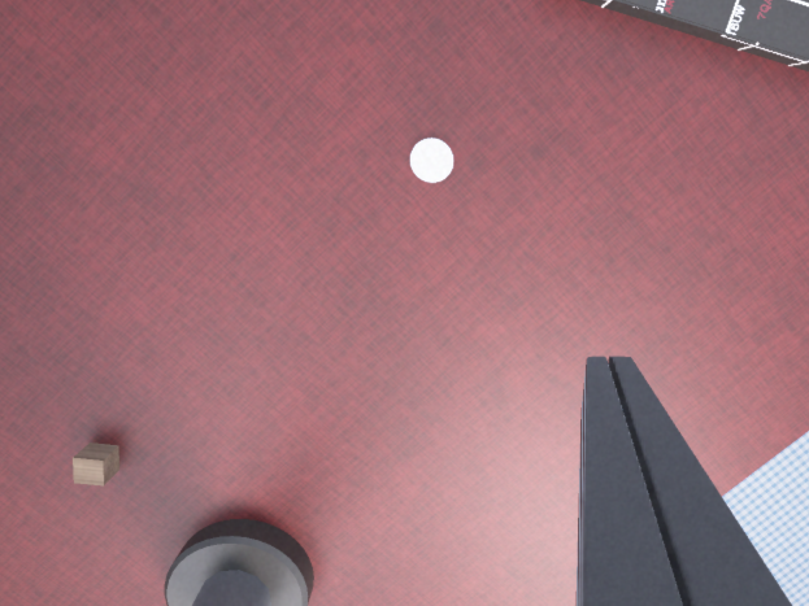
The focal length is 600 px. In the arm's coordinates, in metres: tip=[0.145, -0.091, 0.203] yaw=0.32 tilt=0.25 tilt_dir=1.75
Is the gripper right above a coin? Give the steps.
Coin: at (431, 160)
Where the gripper would land: (495, 189)
Error right in the image ≈ -0.035 m
Error up in the image ≈ 0.016 m
Image right, in the arm's axes = (cos(yaw), sin(yaw)) = (cos(0.32), sin(0.32)) = (0.949, 0.315)
Image up, in the arm's axes = (-sin(yaw), cos(yaw)) = (-0.315, 0.949)
Move = error right * image right + error up * image up = -0.035 * (0.949, 0.315) + 0.016 * (-0.315, 0.949) = (-0.038, 0.004) m
Target = tip + move = (0.145, -0.091) + (-0.038, 0.004) = (0.107, -0.087) m
Length of the move = sqrt((-0.038)^2 + 0.004^2) = 0.038 m
Lined up (within 0.02 m)? 0.038 >= 0.02, so no
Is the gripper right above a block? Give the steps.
Block: at (96, 463)
Where the gripper would land: (495, 189)
Error right in the image ≈ -0.235 m
Error up in the image ≈ -0.157 m
Image right, in the arm's axes = (cos(yaw), sin(yaw)) = (cos(0.32), sin(0.32)) = (0.949, 0.315)
Image up, in the arm's axes = (-sin(yaw), cos(yaw)) = (-0.315, 0.949)
Move = error right * image right + error up * image up = -0.235 * (0.949, 0.315) + (-0.157) * (-0.315, 0.949) = (-0.174, -0.223) m
Target = tip + move = (0.145, -0.091) + (-0.174, -0.223) = (-0.029, -0.314) m
Length of the move = sqrt((-0.174)^2 + (-0.223)^2) = 0.283 m
Lined up (within 0.02 m)? 0.283 >= 0.02, so no
